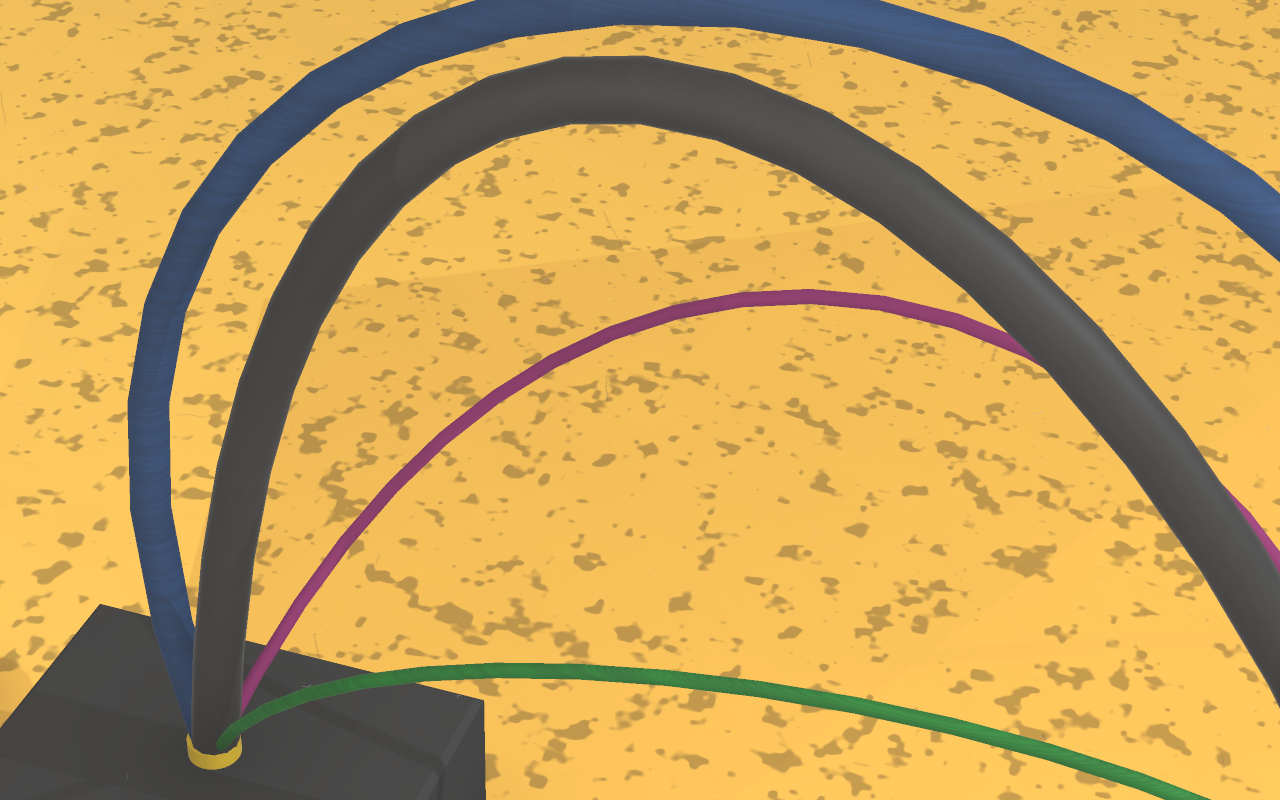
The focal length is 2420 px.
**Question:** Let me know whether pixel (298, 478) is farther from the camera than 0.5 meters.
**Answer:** Yep.

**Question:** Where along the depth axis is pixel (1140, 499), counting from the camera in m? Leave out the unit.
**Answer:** 0.850

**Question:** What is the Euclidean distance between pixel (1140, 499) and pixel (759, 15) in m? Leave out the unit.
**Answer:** 0.395

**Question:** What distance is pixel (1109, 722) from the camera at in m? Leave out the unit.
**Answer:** 0.756

